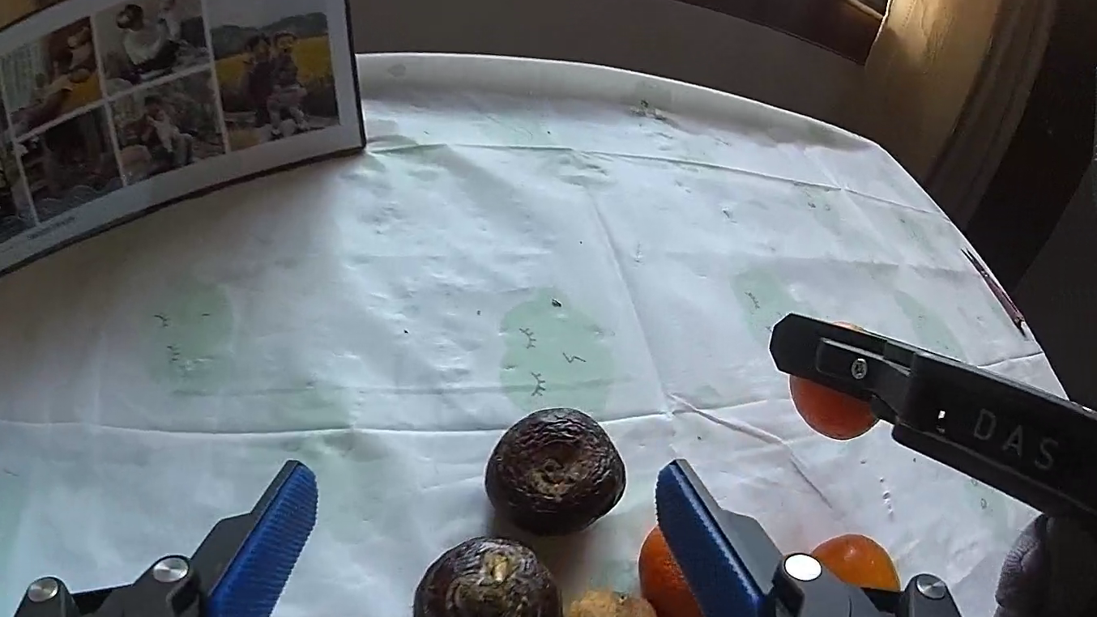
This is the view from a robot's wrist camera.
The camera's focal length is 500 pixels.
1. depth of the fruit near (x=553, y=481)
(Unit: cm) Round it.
14 cm.
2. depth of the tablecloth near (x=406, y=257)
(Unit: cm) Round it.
22 cm.
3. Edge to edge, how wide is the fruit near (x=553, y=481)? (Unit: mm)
40 mm.
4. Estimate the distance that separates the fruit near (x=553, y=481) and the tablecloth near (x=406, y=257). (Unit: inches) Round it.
5 in.
